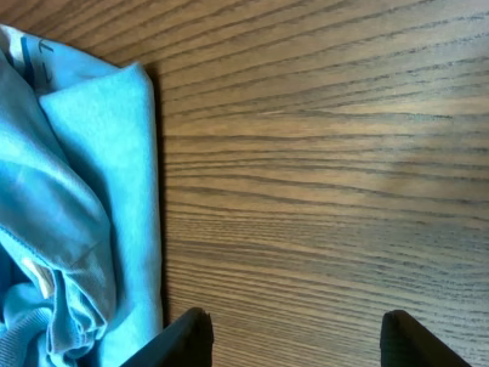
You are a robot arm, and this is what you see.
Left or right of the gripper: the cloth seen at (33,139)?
Left.
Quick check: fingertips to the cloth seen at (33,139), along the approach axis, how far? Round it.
Around 0.14 meters.
